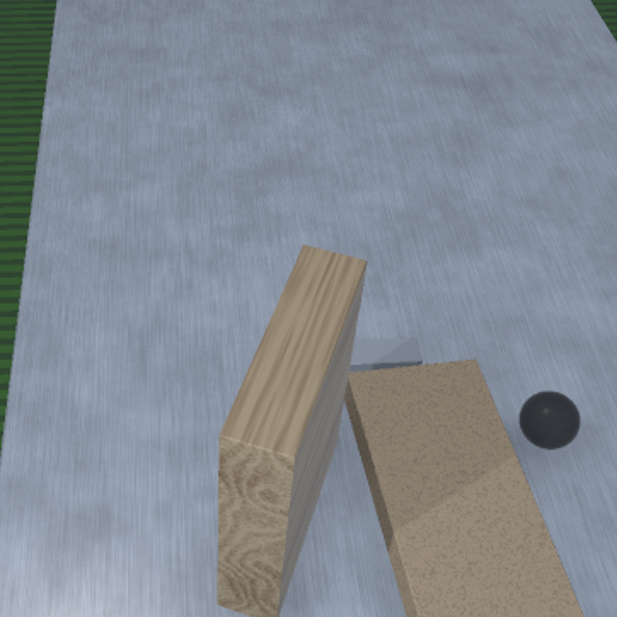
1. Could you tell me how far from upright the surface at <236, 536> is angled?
about 0°
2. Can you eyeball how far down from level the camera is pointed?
about 47°
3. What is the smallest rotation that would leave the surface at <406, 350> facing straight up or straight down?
about 0°
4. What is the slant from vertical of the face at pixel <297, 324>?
about 90°
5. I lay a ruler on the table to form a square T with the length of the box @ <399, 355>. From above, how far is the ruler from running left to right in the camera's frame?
about 78°
